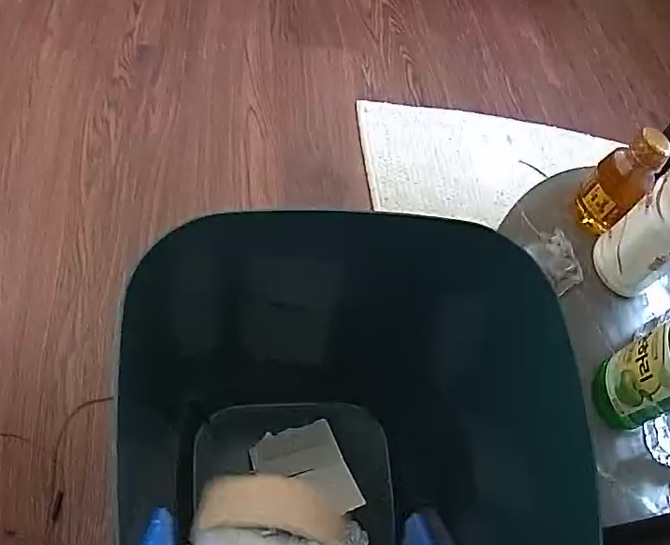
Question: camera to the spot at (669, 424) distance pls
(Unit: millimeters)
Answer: 418 millimeters

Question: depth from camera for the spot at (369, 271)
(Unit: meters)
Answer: 0.34 meters

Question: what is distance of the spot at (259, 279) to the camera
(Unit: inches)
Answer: 13 inches

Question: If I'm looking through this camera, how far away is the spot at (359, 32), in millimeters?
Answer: 811 millimeters

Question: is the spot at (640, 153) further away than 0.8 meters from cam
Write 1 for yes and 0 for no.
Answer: 0

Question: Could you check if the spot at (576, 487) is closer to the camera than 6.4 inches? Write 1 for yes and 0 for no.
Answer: 0

